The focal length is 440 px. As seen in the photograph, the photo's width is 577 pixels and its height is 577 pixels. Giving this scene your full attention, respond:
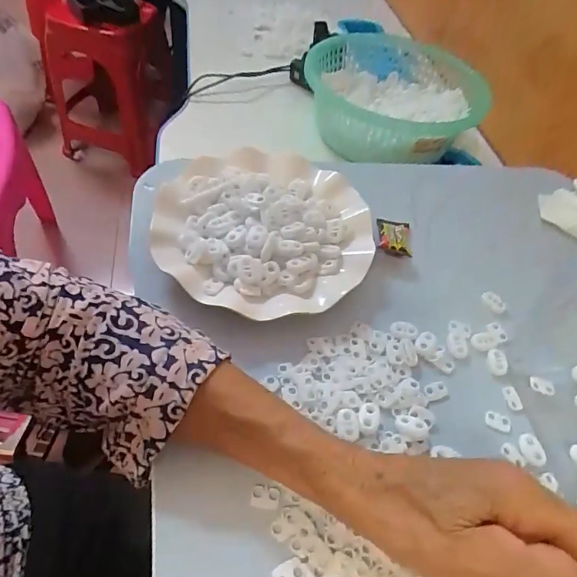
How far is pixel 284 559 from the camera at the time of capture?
0.251m

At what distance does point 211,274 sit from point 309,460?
17.0 cm

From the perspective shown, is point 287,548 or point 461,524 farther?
point 287,548

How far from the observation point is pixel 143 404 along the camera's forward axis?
25.0 centimetres

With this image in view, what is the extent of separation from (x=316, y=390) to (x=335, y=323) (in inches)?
2.24

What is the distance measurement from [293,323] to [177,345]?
0.094m

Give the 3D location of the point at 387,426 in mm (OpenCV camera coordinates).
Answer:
(69, 96, 305)

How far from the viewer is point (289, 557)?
0.825ft

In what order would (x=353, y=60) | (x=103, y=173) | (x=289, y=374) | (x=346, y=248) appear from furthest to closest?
(x=103, y=173) → (x=353, y=60) → (x=346, y=248) → (x=289, y=374)

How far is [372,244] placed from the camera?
0.377m

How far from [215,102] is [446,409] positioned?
573mm

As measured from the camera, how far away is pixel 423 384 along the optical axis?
0.327 metres

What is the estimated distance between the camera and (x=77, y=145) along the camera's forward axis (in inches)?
64.71

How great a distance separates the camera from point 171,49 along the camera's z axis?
173.2cm

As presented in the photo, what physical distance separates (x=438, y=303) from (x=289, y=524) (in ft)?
0.708

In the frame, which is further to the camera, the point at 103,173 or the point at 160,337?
the point at 103,173

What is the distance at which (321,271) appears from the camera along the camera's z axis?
361 mm

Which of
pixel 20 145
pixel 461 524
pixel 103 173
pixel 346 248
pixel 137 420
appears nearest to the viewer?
pixel 461 524

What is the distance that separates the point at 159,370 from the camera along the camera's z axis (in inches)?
9.88

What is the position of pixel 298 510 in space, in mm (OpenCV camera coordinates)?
(6, 135, 266)

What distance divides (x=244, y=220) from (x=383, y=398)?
0.602 ft

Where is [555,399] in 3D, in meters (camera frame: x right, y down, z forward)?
(0.201, 0.083, 0.329)
